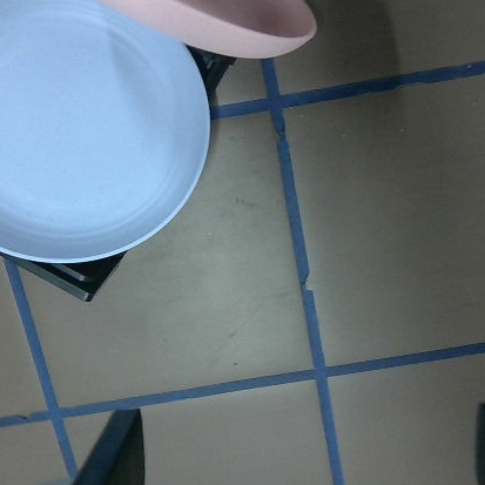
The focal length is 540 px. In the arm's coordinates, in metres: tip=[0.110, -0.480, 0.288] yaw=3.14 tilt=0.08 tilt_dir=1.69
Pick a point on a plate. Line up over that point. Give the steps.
Plate: at (54, 116)
Going straight down, the gripper lands at: (276, 224)
Offset right in the image ≈ -0.163 m
Offset up in the image ≈ 0.092 m
Image right, in the arm's axes = (cos(yaw), sin(yaw)) = (cos(3.14), sin(3.14)) = (-1.000, 0.002)
Image up, in the arm's axes = (-sin(yaw), cos(yaw)) = (-0.002, -1.000)
Move = offset right × image right + offset up × image up = -0.163 × (-1.000, 0.002) + 0.092 × (-0.002, -1.000) = (0.163, -0.092) m
Target = tip + move = (0.110, -0.480) + (0.163, -0.092) = (0.273, -0.572) m
Distance to move = √(0.163² + (-0.092)²) = 0.187 m
Lined up before the move (within 0.02 m)? 0.187 ≥ 0.02, so no
